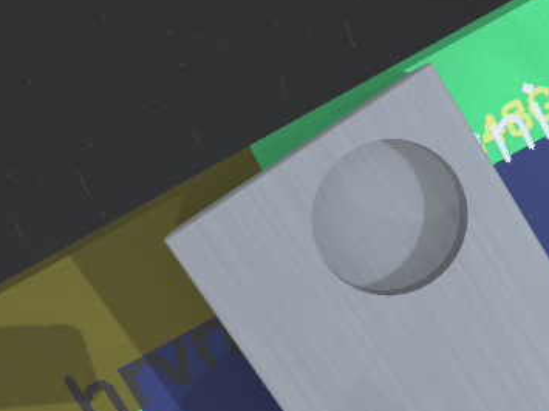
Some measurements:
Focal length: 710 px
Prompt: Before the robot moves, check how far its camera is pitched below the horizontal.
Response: ~85 deg

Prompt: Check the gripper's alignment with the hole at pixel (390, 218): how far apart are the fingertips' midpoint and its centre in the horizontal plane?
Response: ~5.1 cm

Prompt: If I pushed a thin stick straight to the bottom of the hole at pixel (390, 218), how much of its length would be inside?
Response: ~0.6 cm

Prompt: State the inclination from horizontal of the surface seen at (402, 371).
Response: ~0 deg

